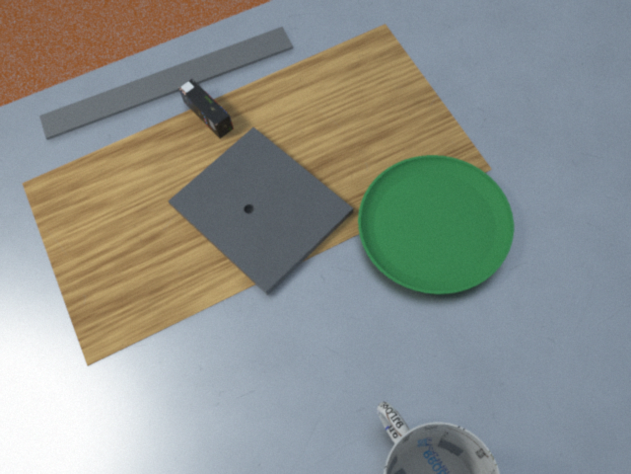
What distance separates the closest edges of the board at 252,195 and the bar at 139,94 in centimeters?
About 8.8 cm
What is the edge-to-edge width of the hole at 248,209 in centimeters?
About 1.1 cm
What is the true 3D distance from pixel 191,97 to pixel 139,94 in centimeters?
About 7.6 cm
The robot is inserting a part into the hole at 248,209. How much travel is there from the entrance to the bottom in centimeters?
About 0.8 cm
